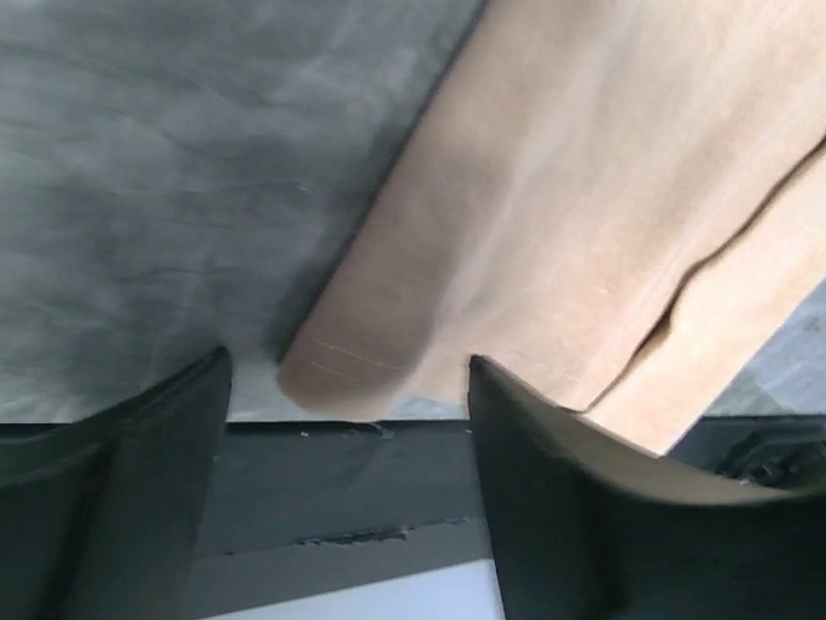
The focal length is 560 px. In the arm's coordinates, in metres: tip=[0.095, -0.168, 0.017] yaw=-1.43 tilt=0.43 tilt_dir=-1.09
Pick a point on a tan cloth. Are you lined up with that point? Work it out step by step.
Tan cloth: at (601, 213)
Spot straight below the gripper: (332, 337)
Gap right in the image ~ 0.086 m
Gap up in the image ~ 0.020 m
Image right, in the arm's axes = (cos(yaw), sin(yaw)) = (cos(-1.43), sin(-1.43)) = (0.140, -0.990)
Image up, in the arm's axes = (-sin(yaw), cos(yaw)) = (0.990, 0.140)
Move = gap right * image right + gap up * image up = 0.086 * (0.140, -0.990) + 0.020 * (0.990, 0.140) = (0.032, -0.082) m
New position = tip + move = (0.095, -0.168) + (0.032, -0.082) = (0.127, -0.250) m
Distance to move = sqrt(0.032**2 + (-0.082)**2) = 0.088 m
Lined up (within 0.02 m)? 0.088 >= 0.02, so no
